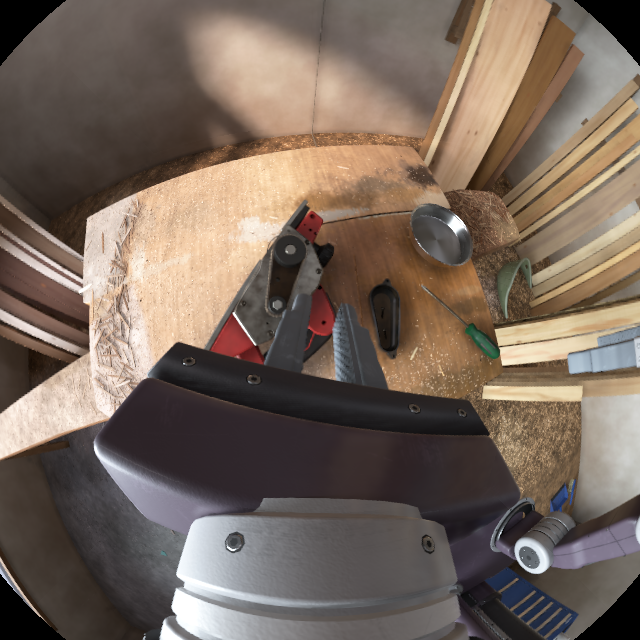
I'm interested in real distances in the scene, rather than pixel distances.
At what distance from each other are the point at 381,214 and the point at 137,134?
1868 millimetres

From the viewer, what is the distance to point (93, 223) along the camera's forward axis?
419 mm

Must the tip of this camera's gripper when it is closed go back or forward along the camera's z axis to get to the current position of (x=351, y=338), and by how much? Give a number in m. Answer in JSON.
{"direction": "back", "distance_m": 0.054}

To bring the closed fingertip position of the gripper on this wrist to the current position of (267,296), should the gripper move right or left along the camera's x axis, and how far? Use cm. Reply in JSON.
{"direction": "left", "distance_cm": 6.6}

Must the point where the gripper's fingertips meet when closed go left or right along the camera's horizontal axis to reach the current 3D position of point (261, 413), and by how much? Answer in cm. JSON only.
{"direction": "left", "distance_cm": 1.6}

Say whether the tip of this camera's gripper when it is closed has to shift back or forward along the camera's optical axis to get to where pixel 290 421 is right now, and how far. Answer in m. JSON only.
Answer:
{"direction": "back", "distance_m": 0.130}

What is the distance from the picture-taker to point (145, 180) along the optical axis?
1350 mm

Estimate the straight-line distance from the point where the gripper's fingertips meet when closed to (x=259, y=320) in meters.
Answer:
0.137

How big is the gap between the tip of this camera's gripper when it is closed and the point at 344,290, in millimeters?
247

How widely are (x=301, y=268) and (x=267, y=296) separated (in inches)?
2.25

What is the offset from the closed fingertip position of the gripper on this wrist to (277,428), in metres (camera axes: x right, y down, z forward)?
(-0.012, 0.030, -0.133)

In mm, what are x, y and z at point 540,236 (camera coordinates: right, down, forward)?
(1631, -618, 1227)

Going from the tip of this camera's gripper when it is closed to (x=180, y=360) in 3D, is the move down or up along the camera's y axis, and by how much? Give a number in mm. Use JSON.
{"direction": "down", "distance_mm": 17}

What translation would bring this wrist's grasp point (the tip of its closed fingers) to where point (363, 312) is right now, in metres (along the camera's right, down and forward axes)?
(0.073, -0.008, 0.233)

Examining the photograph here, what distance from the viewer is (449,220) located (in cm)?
45.9

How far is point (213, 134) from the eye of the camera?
131.9cm

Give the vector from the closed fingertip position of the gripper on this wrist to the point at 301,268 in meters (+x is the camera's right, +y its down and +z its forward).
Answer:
(-0.026, -0.061, 0.124)
